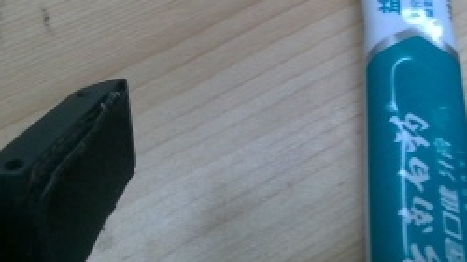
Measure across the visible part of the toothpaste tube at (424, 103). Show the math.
True size: about 3.1 cm
Edges: (366, 107), (462, 102)
Size in pixels = sqrt((462 - 366)^2 + (107 - 102)^2) = 96 px
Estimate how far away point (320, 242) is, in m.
0.137
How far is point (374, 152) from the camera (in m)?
0.132
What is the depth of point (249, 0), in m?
0.179
